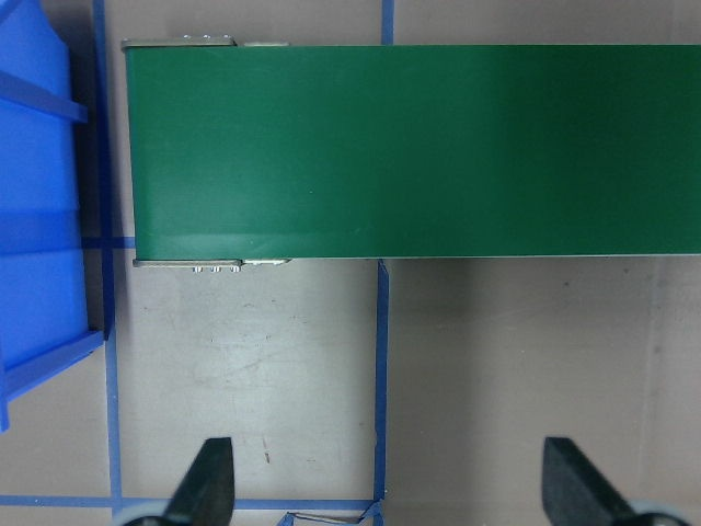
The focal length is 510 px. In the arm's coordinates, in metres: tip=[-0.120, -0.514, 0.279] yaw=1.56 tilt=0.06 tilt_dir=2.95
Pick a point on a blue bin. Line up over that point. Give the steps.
Blue bin: pixel (45, 334)
Spot straight below the gripper: (367, 312)
Error right in the picture ≈ -0.243 m
Error up in the picture ≈ -0.001 m
Picture right, in the arm's axes = (cos(yaw), sin(yaw)) = (cos(1.56), sin(1.56)) = (0.011, 1.000)
Picture up, in the arm's axes = (-sin(yaw), cos(yaw)) = (-1.000, 0.011)
Move = error right × picture right + error up × picture up = -0.243 × (0.011, 1.000) + (-0.001) × (-1.000, 0.011) = (-0.002, -0.243) m
New position = tip + move = (-0.120, -0.514) + (-0.002, -0.243) = (-0.122, -0.757) m
Distance to move = √((-0.002)² + (-0.243)²) = 0.243 m
Lined up before the move (within 0.02 m)? 0.243 ≥ 0.02, so no
